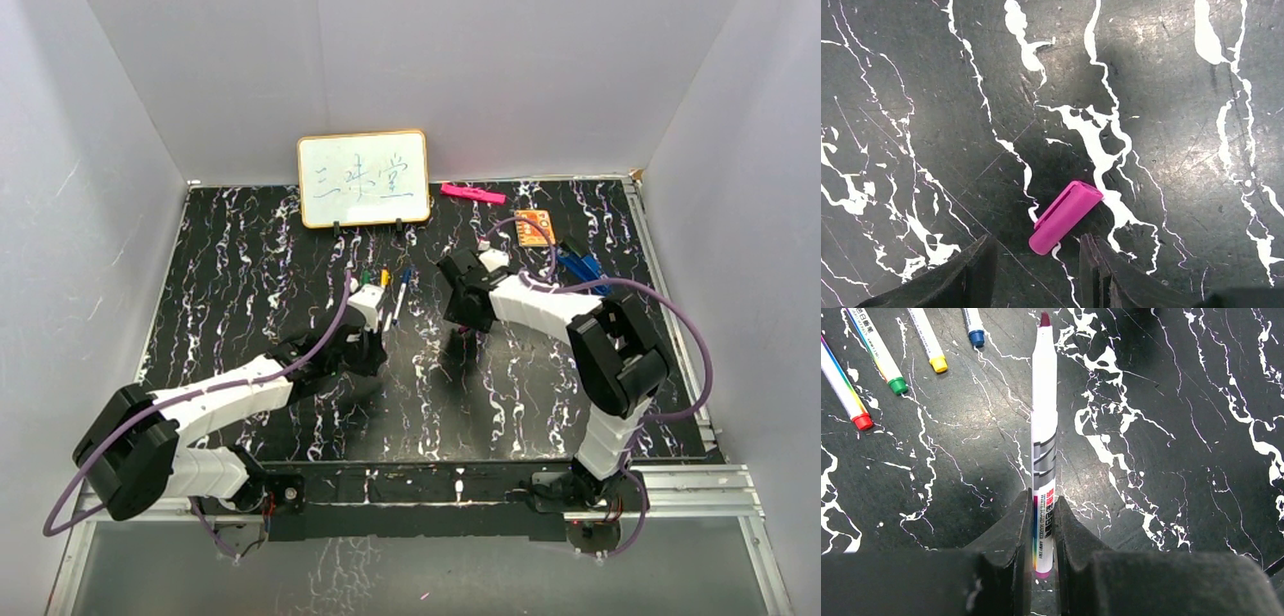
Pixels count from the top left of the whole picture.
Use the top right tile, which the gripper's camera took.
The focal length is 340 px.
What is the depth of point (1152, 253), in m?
0.17
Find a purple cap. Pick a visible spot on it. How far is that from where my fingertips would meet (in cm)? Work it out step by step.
Where the fingertips would meet: pixel (1037, 240), depth ≈ 14.9 cm
Purple cap: pixel (1065, 215), depth ≈ 15.3 cm
Ahead = object depth − fingertip depth = 15.3 − 14.9 = 0.4 cm
Right of the fingertips ≈ 1.2 cm
Down from the fingertips ≈ -1.1 cm
Straight-line distance = √(ahead² + right² + down²) = √(0.4² + 1.2² + (-1.1)²) = 1.7 cm
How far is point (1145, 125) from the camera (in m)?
0.14
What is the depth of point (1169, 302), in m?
0.07
